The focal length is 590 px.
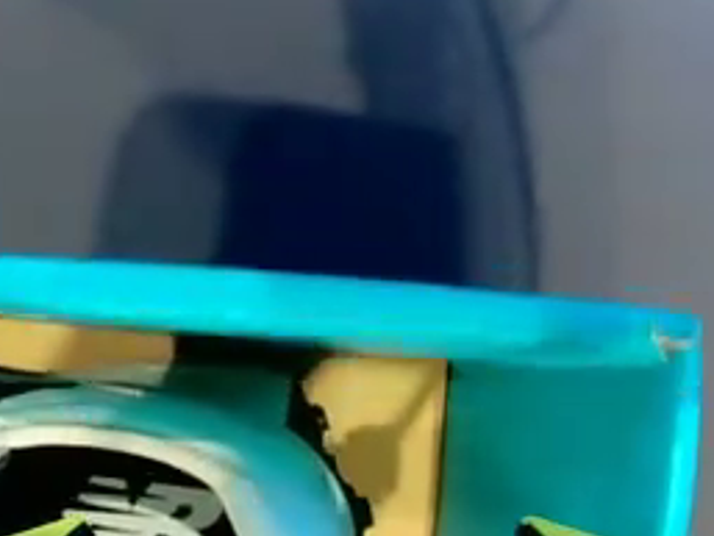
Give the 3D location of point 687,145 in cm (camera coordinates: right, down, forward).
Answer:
(18.5, -7.0, 28.7)

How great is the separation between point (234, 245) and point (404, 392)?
0.090 meters

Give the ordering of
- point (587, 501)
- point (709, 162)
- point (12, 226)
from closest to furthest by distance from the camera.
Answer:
1. point (587, 501)
2. point (12, 226)
3. point (709, 162)

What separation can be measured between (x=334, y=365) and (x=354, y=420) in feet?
0.077

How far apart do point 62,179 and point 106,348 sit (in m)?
0.073

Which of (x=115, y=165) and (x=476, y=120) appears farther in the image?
(x=476, y=120)

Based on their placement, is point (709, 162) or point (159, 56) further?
point (709, 162)

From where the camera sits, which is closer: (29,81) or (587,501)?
(587,501)

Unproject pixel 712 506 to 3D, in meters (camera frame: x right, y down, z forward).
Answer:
(0.205, 0.130, 0.270)

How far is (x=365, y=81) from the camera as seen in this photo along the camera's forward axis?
25.0cm

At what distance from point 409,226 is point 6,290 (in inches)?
7.18

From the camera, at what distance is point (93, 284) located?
8.6 cm

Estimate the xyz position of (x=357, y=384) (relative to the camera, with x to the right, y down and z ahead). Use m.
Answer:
(0.000, 0.046, 0.229)

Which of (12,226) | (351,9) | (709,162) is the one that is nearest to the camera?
(12,226)

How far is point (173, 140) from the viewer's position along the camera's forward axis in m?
0.230

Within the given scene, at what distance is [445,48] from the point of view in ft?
0.855

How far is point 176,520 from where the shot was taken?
0.167 metres

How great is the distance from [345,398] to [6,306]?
159 mm

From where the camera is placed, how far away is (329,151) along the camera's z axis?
0.243 meters

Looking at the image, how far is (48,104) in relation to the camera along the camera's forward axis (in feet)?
0.724

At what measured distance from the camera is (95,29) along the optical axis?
228 mm

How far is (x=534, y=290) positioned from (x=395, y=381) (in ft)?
0.253

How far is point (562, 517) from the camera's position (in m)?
0.141
